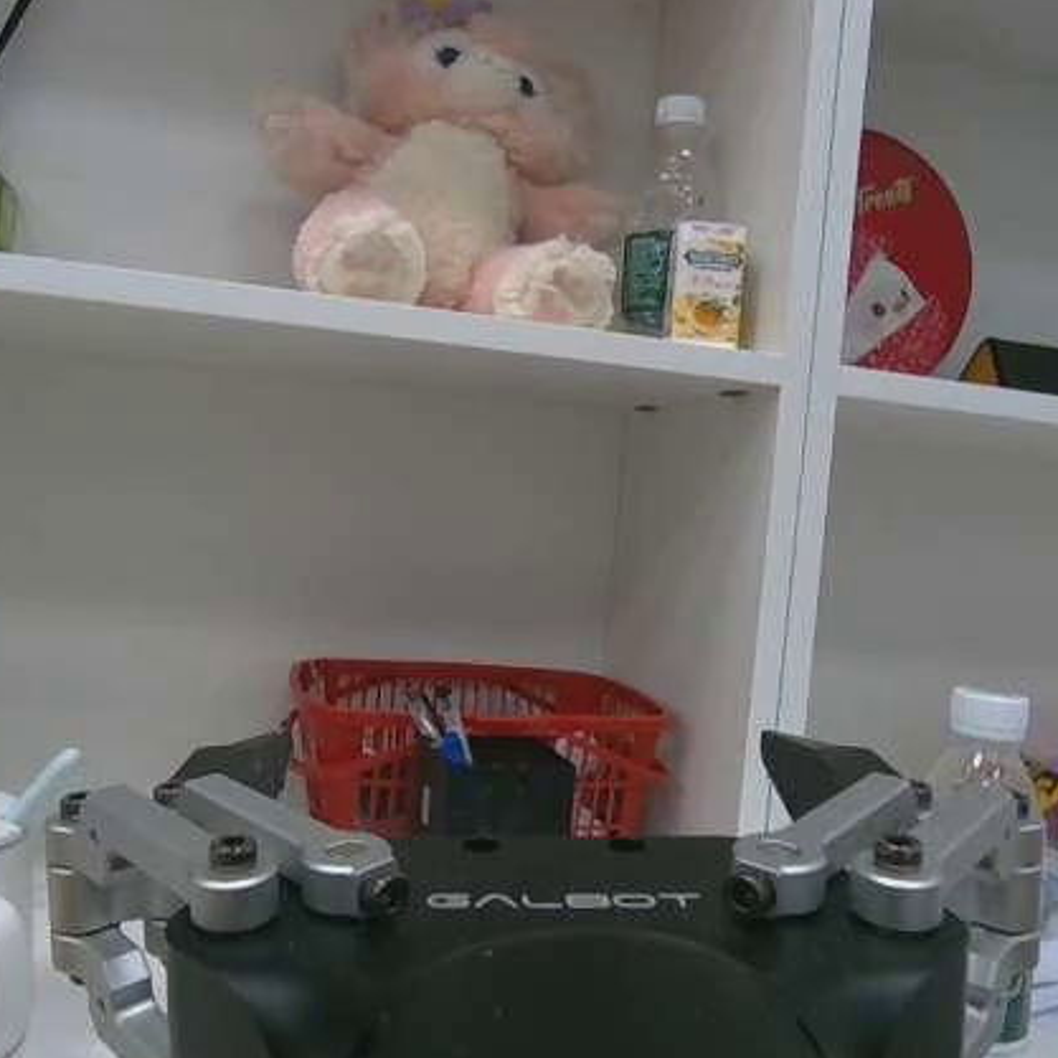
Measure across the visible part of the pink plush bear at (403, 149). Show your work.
Actual size ≈ 23.0 cm
Edges: (265, 137), (584, 166)
Size in the image = √((584 − 265)² + (166 − 137)²) = 320 px
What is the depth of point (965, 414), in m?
0.621
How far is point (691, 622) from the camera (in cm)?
66.5
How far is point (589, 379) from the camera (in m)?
0.617
